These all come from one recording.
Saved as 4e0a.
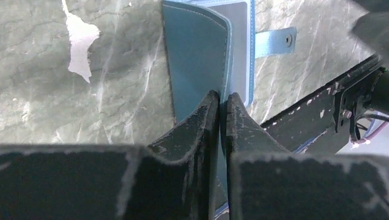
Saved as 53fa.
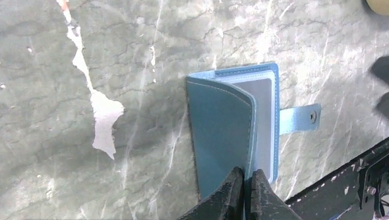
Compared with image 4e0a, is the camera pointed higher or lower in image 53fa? Higher
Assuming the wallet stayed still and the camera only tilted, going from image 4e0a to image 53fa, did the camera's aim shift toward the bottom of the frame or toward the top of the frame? Toward the top of the frame
